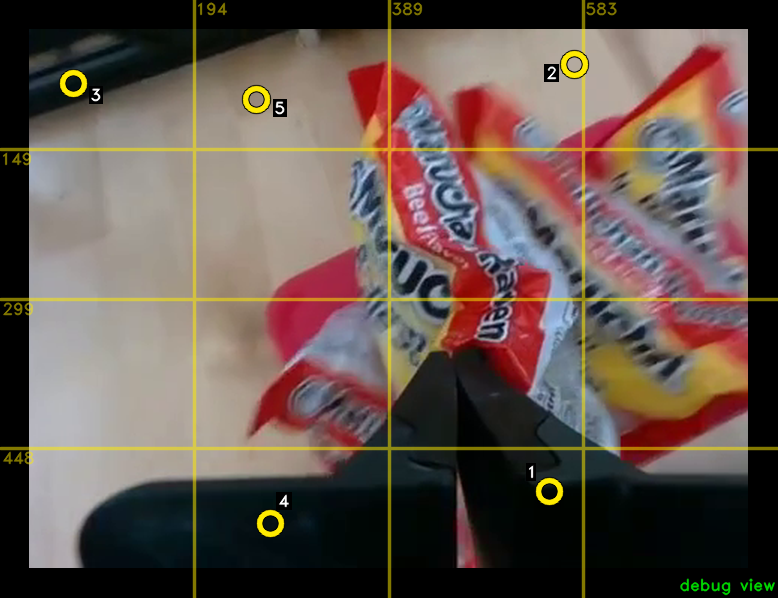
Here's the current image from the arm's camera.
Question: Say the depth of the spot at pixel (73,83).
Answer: 31.4 centimeters

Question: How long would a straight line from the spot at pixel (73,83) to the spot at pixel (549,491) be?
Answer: 37.1 centimeters

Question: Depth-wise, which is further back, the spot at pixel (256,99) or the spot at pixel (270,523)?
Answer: The spot at pixel (256,99)

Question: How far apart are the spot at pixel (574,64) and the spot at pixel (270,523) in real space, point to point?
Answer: 29.7 centimeters

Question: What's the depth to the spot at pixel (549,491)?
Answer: 5.5 centimeters

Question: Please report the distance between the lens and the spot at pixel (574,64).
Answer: 26.8 centimeters

